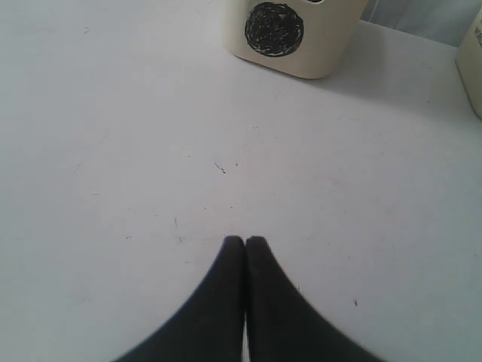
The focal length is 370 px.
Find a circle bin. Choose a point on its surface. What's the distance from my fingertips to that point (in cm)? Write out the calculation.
Where the fingertips would meet: at (244, 263), depth: about 12.0 cm
Circle bin: at (285, 45), depth: about 37.7 cm
Forward = object depth - fingertip depth = 37.7 - 12.0 = 25.7 cm
Right of the fingertips: about 4.5 cm
Down from the fingertips: about -15.2 cm
Straight-line distance = sqrt(forward^2 + right^2 + down^2) = sqrt(25.7^2 + 4.5^2 + (-15.2)^2) = 30.2 cm
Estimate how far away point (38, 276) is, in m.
0.200
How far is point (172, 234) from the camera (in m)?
0.236
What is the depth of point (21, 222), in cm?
22.1
